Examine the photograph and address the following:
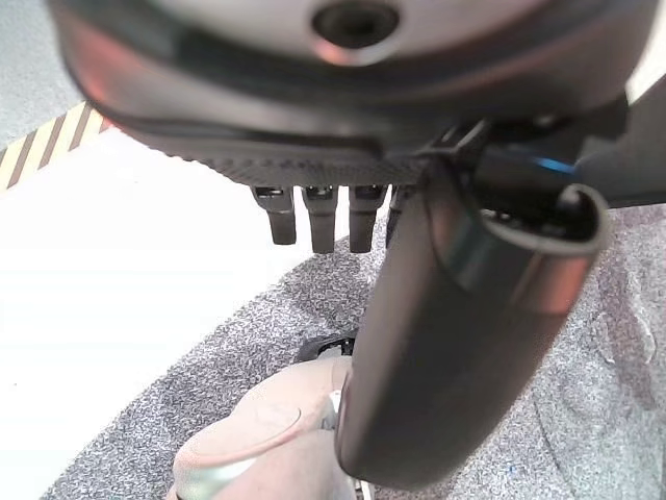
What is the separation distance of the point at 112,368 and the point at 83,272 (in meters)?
0.158

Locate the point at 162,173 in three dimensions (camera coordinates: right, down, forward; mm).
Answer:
(-308, -150, 528)

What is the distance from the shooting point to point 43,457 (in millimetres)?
436

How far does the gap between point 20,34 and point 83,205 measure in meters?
0.395

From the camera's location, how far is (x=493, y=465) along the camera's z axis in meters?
0.458

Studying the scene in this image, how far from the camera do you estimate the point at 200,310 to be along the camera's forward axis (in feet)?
1.595

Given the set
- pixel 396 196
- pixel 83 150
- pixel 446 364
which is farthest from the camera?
pixel 83 150

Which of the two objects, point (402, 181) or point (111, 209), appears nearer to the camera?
point (402, 181)

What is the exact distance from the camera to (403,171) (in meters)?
0.065

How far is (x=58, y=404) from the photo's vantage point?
45.1 cm

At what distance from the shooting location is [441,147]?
0.056 metres

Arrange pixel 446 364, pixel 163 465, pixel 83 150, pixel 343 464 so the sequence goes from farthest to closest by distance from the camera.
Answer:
1. pixel 83 150
2. pixel 163 465
3. pixel 343 464
4. pixel 446 364

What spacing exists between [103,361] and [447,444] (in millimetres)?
565

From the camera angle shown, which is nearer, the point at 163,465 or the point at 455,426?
the point at 455,426

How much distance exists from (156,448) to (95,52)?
0.550 m

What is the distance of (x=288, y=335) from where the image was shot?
0.484 meters

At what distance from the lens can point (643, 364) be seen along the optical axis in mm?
497

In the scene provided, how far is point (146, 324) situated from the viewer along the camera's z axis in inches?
18.85

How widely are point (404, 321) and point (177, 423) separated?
1.714 ft

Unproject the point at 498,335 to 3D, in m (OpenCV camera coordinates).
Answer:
(0.024, 0.012, 0.049)

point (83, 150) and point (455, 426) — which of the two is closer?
point (455, 426)

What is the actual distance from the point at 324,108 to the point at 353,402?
0.060 meters

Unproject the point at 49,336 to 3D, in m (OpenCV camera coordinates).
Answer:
(-0.447, 0.112, 0.470)
